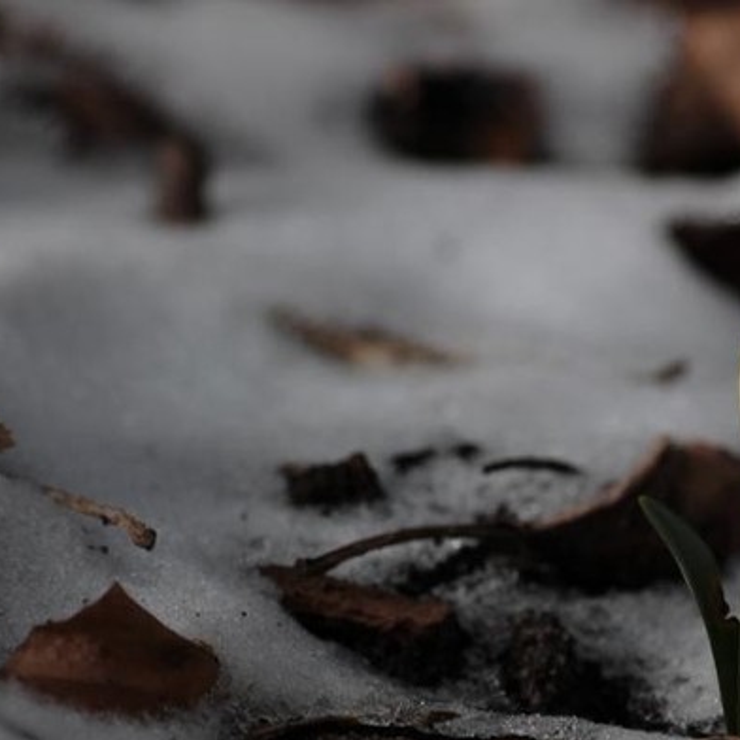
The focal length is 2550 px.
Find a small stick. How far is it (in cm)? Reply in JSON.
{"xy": [406, 538], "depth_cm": 40.5}
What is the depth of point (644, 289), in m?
0.54
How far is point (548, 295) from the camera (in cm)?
53.7
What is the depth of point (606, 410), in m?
0.47
